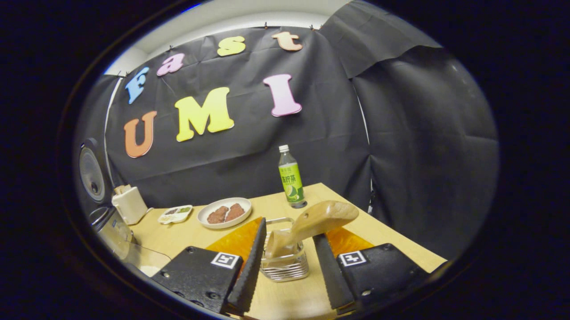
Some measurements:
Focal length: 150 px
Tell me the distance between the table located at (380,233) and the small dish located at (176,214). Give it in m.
Approximately 0.686 metres.
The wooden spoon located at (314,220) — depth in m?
Close to 0.093 metres.
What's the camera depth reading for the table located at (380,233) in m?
The camera is 0.212 metres from the table located at (380,233).
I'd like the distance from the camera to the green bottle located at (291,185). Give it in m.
About 0.439 metres from the camera.
